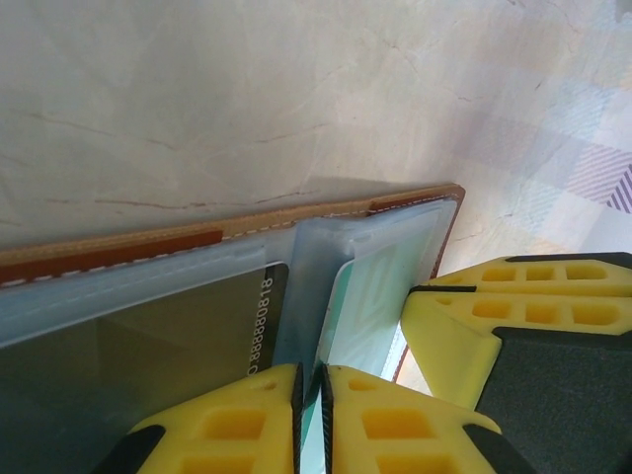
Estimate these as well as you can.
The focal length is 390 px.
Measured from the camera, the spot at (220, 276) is sixty-nine millimetres away.
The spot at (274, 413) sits sixty-seven millimetres from the camera.
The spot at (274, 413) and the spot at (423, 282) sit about eighty-four millimetres from each other.
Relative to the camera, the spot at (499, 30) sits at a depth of one hundred eight millimetres.
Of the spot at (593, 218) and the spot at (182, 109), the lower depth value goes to the spot at (182, 109).
